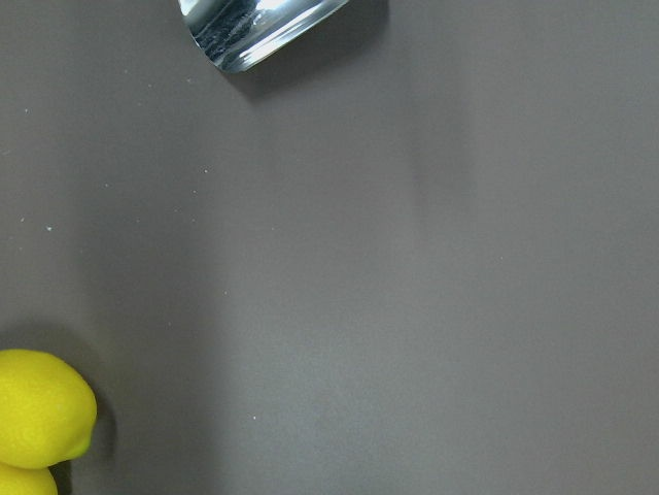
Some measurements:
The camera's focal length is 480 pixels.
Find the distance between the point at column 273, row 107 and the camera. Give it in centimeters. 33.2 cm.
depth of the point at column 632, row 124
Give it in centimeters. 33.3 cm.
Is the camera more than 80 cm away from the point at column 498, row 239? No.
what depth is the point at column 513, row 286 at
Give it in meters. 0.341 m.
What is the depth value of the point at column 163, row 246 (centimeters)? 33.9 cm.
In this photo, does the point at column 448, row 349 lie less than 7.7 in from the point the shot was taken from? No.
